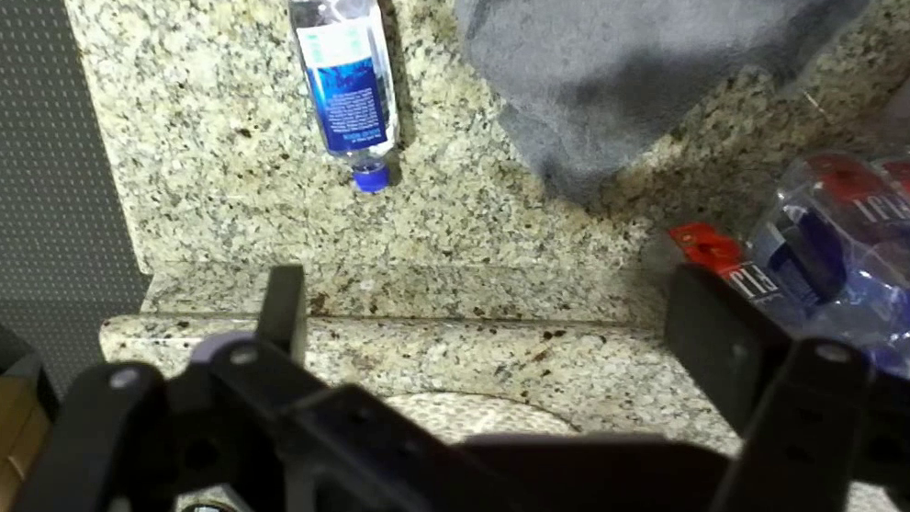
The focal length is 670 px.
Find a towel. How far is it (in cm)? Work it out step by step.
Pixel: (651, 24)
Opposite edges: (462, 47), (824, 47)
Size in pixels = 824 - 462 = 362 px
True size: about 25.6 cm
Distance from the camera = focal length * true size / size in pixels = 670 * 25.6 / 362 = 47.4 cm
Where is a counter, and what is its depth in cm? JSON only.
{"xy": [196, 79], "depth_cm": 56.8}
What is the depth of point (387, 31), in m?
0.538
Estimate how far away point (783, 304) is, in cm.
56.3
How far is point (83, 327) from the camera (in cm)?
203.8
